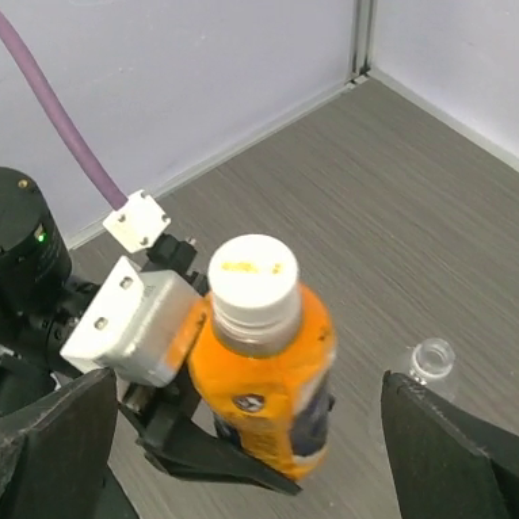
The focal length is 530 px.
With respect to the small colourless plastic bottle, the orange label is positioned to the left in the frame.
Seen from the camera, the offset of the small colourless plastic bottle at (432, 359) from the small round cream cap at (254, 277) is 14.3 centimetres right, 4.7 centimetres down and 25.6 centimetres forward.
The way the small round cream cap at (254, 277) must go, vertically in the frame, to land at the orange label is down.
